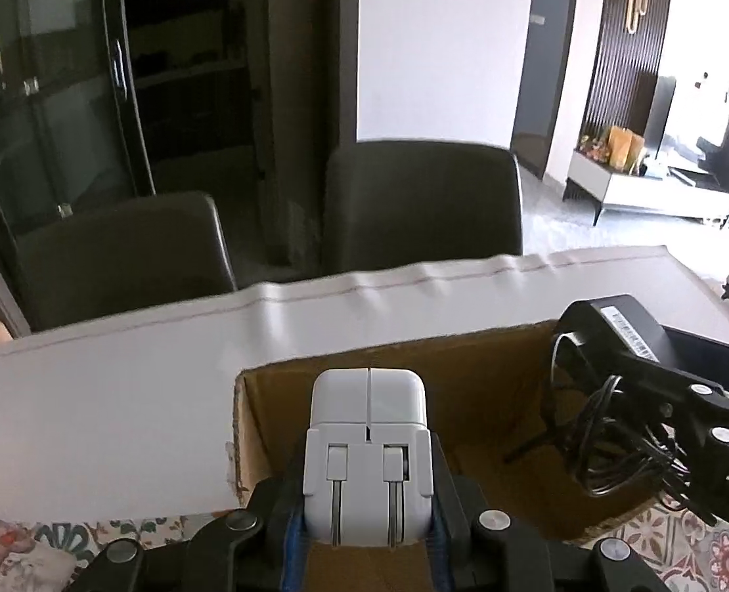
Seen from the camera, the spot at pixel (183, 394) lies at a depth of 40 cm.
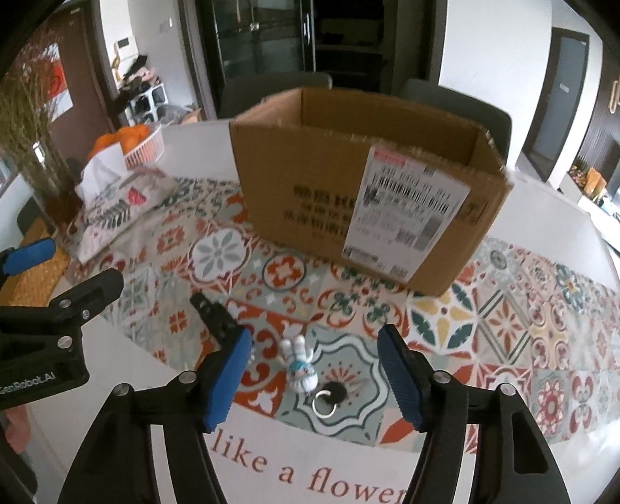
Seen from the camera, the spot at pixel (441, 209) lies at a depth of 16 cm.
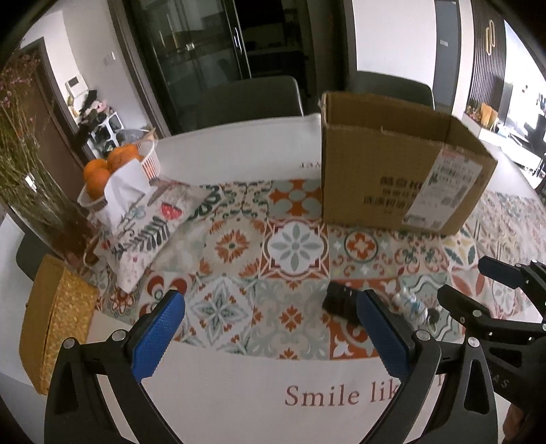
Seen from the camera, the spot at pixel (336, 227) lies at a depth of 30 cm.
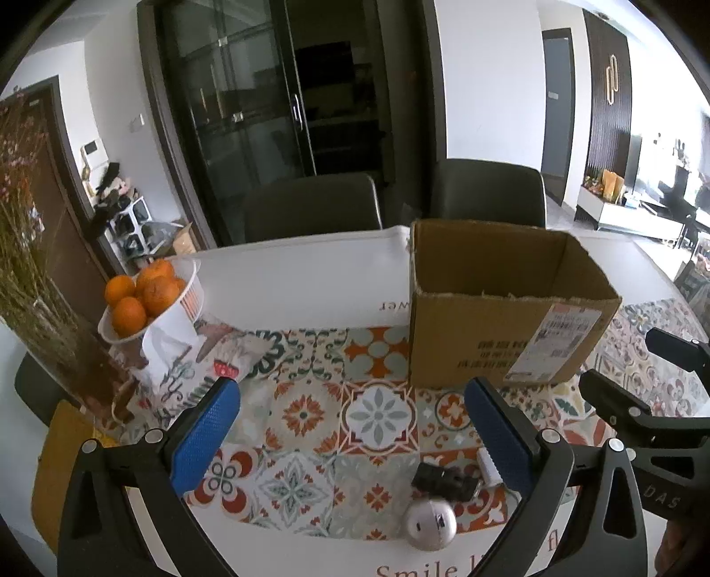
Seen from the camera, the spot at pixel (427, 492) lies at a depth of 23 cm.
